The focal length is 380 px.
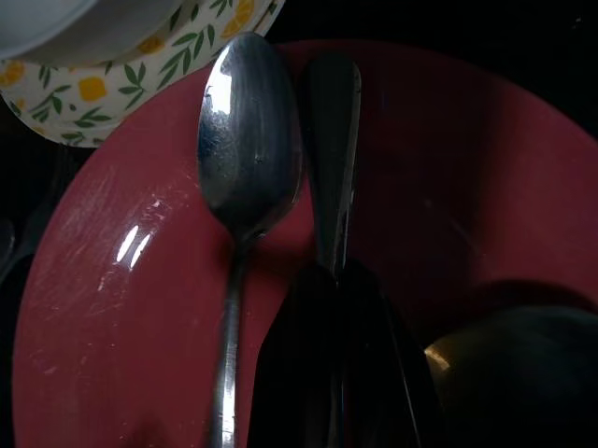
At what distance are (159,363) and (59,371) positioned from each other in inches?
1.55

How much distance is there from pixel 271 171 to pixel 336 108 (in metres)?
0.026

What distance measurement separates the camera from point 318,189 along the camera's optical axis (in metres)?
0.103

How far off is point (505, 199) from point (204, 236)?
102 millimetres

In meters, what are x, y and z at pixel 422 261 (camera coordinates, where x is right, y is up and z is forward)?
(0.037, -0.012, 0.114)

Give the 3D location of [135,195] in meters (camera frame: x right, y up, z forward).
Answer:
(-0.064, 0.010, 0.146)

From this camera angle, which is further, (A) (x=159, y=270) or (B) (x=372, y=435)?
(A) (x=159, y=270)

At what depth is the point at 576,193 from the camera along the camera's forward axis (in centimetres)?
10.2

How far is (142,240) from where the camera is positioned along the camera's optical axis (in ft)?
0.486

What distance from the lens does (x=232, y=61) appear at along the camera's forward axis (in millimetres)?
113

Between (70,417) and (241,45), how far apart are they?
14.5 cm

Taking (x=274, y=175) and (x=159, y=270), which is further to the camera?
(x=159, y=270)

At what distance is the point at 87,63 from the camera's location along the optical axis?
0.548ft

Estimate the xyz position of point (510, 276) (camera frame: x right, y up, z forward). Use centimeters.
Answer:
(5.9, -1.6, 10.7)

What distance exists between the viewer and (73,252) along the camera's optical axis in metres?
0.147

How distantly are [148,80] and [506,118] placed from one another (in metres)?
0.136

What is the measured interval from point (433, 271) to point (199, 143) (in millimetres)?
81

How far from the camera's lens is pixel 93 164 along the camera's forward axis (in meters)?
0.143

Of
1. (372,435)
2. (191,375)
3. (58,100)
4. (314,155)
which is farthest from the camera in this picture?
(58,100)

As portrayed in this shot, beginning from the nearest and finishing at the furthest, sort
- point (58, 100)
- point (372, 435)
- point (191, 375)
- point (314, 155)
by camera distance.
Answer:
1. point (372, 435)
2. point (314, 155)
3. point (191, 375)
4. point (58, 100)

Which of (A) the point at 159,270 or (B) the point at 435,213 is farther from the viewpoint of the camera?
(A) the point at 159,270

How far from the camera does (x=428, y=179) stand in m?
0.113

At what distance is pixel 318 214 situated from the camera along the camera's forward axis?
10.2 cm
